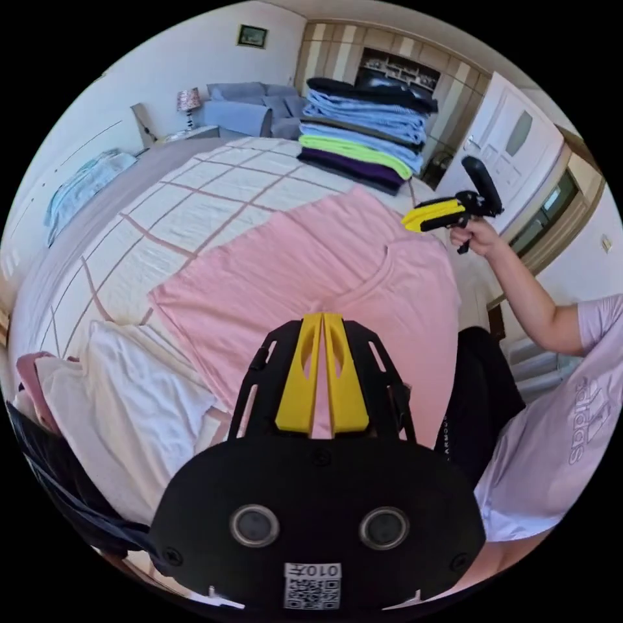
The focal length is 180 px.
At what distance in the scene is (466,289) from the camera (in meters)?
1.165

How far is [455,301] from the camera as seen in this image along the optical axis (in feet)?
1.025

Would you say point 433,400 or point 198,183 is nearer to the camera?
point 433,400

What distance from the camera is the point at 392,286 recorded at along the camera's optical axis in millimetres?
279

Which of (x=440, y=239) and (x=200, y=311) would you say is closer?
(x=200, y=311)

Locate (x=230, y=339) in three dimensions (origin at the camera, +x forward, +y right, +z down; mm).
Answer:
(211, -102, 28)

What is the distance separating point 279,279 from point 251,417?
0.217 m

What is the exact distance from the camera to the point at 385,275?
28.7cm

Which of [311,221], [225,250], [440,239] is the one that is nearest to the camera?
[225,250]

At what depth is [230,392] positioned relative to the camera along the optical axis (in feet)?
0.607

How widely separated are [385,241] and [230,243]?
0.290 meters

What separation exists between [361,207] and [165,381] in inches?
19.02

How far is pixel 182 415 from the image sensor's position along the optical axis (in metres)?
0.144

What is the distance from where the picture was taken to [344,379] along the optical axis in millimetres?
78

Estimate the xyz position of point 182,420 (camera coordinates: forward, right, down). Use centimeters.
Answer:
(14.1, -13.5, 10.7)

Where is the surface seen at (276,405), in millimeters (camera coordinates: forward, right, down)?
(68, -15, 36)

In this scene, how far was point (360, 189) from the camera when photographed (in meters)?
0.424

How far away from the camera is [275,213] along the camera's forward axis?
0.321 metres

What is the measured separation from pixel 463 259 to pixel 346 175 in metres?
1.635

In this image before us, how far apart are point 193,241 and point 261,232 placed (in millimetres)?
127

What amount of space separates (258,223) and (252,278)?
0.128 m

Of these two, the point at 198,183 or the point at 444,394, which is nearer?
the point at 444,394

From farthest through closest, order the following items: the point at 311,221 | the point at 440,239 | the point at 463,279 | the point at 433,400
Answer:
the point at 463,279 > the point at 440,239 > the point at 311,221 > the point at 433,400
